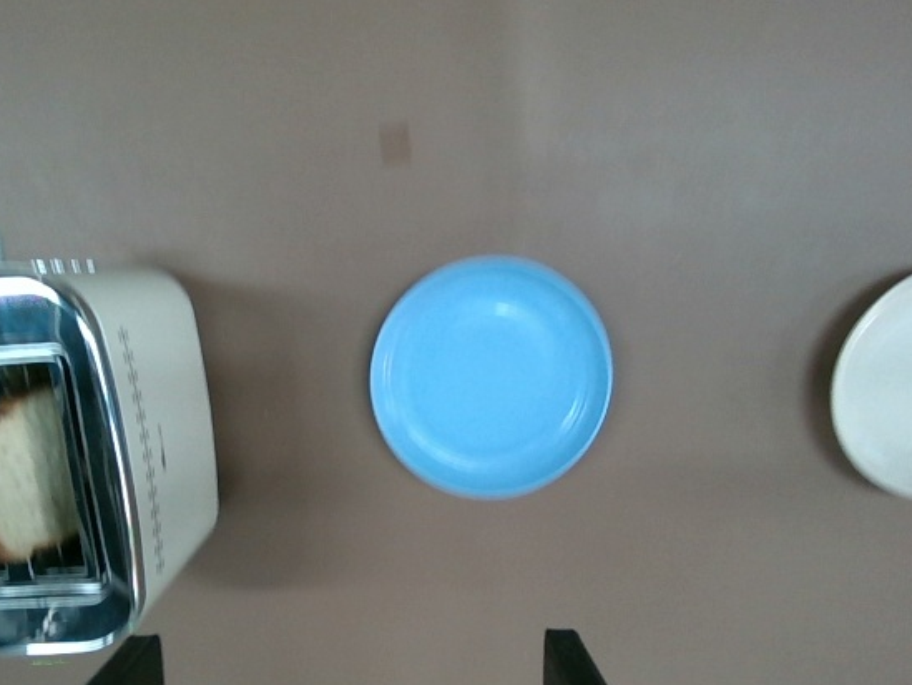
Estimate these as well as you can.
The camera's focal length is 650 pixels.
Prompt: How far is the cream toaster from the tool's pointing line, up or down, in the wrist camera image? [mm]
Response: 18 millimetres up.

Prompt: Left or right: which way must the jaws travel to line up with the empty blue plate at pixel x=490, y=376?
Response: Right.

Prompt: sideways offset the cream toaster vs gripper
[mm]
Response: 156 millimetres left.

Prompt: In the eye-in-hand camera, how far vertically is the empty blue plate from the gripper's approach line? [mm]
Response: 51 millimetres up.

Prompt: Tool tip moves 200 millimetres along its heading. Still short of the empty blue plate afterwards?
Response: Yes.

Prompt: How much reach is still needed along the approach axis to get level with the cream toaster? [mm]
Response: About 287 millimetres.

